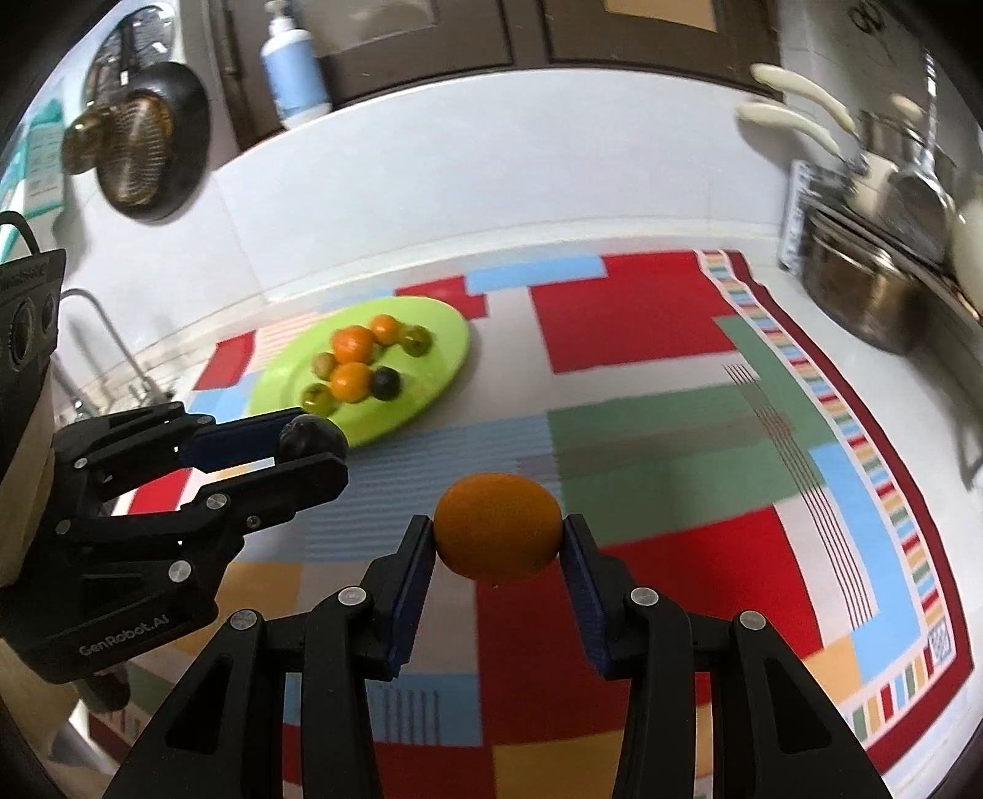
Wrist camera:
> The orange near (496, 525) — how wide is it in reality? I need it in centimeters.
That'd be about 3.8 centimeters.
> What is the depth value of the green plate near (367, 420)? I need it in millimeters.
It's 276 millimeters away.
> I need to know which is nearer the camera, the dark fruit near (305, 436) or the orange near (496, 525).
The nearer one is the orange.
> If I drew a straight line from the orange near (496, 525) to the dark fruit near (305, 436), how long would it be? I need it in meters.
Approximately 0.076 meters.
